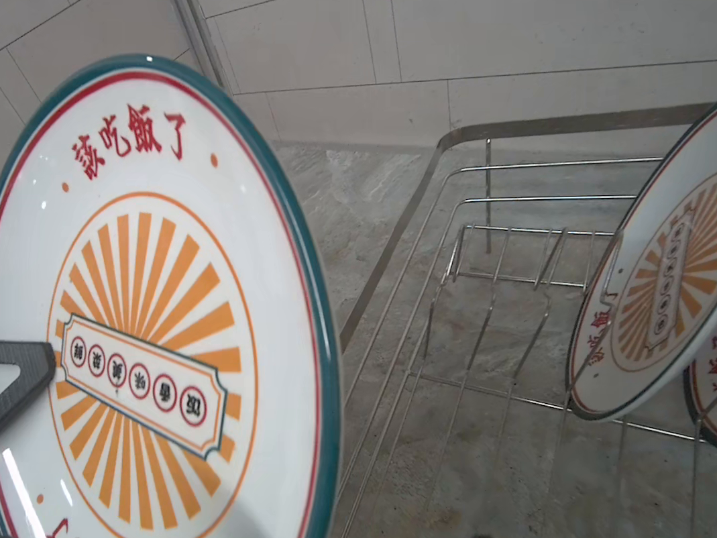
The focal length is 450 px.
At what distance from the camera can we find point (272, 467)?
0.11 meters

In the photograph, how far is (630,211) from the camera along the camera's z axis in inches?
15.15

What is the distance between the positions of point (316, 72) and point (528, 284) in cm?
43.5

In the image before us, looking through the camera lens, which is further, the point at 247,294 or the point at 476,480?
the point at 476,480

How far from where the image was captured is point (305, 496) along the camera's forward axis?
99 mm

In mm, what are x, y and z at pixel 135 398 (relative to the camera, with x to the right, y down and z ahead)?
(-79, 44, 145)

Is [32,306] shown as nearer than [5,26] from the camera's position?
Yes

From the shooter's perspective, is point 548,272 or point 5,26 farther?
point 5,26

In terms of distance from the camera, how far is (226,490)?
0.391ft

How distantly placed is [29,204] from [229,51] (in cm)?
67.5

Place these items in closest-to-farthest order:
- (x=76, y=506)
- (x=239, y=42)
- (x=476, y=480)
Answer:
(x=76, y=506)
(x=476, y=480)
(x=239, y=42)

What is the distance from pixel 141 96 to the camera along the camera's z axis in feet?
0.44

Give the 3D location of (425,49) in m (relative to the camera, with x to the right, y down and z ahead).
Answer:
(0.069, -0.243, 0.607)

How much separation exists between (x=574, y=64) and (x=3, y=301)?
56.2cm

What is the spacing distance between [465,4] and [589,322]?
35.4cm

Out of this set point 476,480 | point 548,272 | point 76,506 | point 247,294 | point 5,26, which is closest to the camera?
point 247,294

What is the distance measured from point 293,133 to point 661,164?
556mm

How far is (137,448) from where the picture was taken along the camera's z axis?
142mm

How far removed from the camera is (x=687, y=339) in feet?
0.82

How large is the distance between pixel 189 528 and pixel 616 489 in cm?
28.1

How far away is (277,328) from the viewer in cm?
10.9

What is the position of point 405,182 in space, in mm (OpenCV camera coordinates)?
(48, -97, 609)

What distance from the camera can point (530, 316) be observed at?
42.5cm
